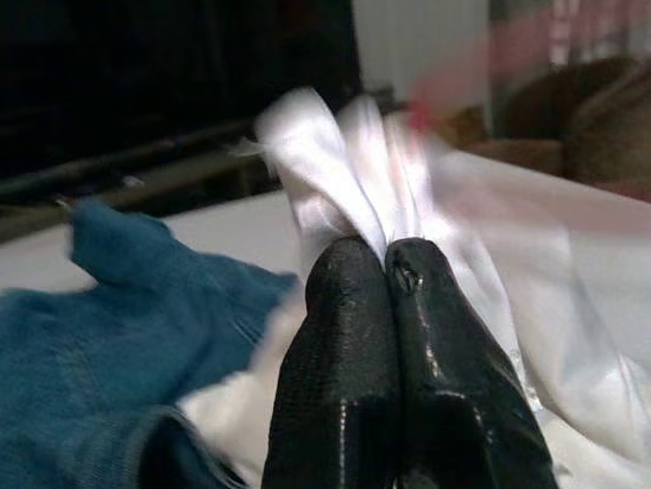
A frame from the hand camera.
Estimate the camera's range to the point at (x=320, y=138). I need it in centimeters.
roughly 11.6cm
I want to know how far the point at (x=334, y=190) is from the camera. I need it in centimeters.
roughly 10.2cm
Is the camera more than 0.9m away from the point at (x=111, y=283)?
no
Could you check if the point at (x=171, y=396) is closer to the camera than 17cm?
no
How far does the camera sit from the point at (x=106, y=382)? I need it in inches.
roughly 12.3in
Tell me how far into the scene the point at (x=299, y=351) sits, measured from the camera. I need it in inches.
roughly 2.6in
